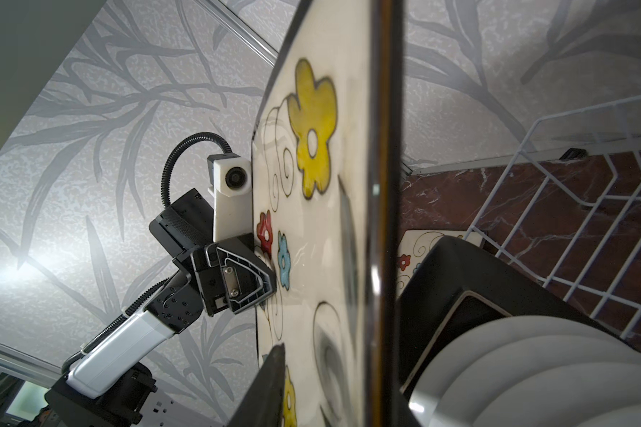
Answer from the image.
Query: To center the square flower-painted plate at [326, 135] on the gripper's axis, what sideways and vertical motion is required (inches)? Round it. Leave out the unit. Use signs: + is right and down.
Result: [0, -3]
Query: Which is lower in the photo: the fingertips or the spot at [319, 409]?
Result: the spot at [319, 409]
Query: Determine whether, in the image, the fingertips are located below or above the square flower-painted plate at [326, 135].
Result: below
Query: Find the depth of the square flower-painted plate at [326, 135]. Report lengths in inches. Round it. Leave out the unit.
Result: 3
